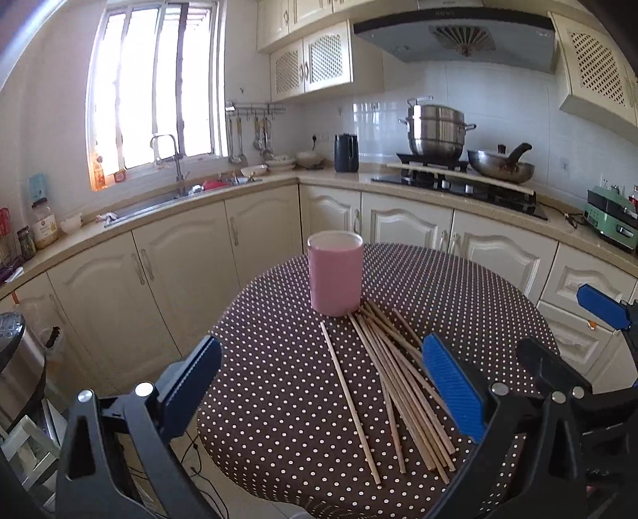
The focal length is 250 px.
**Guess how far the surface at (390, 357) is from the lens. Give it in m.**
~0.282 meters.

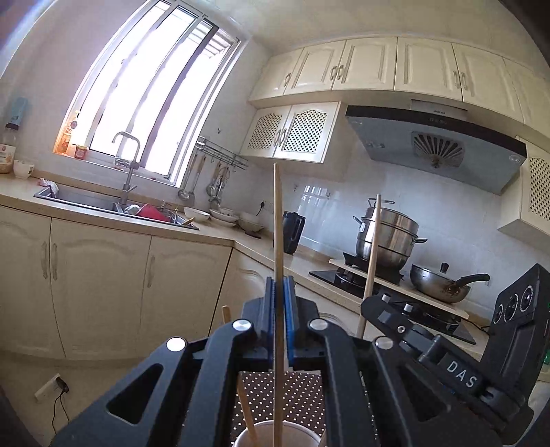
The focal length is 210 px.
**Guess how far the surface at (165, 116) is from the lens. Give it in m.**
~1.147 meters.

